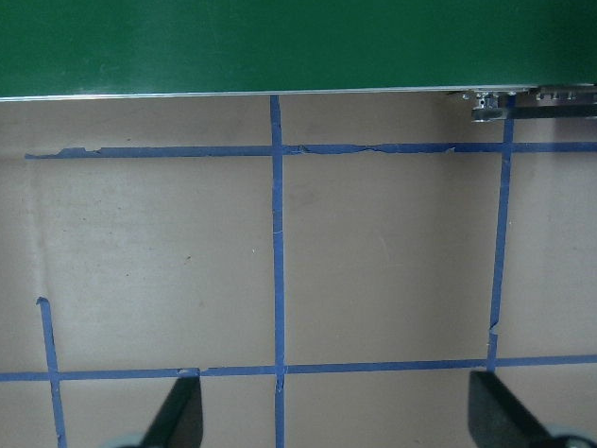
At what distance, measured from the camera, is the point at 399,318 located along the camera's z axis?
489mm

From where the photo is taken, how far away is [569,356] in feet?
1.662

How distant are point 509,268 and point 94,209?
44.8 centimetres

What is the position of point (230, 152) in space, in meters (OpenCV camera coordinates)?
(-0.069, -0.073, 0.448)

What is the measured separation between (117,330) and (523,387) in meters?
0.468

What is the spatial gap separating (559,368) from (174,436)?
53.1 centimetres

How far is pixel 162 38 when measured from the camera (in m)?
0.358

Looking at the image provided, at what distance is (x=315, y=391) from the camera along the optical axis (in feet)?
1.645

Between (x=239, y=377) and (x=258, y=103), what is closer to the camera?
(x=258, y=103)

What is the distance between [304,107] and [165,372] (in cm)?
32.6

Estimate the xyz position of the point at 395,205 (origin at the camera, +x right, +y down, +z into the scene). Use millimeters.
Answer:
(103, -20, 465)

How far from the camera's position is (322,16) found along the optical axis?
36.0 cm

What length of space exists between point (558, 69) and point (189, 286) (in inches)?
15.96

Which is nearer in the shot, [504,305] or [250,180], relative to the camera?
[250,180]

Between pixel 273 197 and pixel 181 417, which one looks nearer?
pixel 181 417

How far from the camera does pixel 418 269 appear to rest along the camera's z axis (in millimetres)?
479

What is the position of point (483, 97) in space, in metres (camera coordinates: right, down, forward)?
(0.167, -0.114, 0.397)

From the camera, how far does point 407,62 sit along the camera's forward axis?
36.7cm

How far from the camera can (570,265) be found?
48.5 cm

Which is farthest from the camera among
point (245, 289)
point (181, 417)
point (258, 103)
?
point (245, 289)

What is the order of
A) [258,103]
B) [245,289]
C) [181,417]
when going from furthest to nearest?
[245,289], [258,103], [181,417]

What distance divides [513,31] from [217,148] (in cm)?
28.7

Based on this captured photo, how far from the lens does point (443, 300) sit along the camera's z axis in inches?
19.18
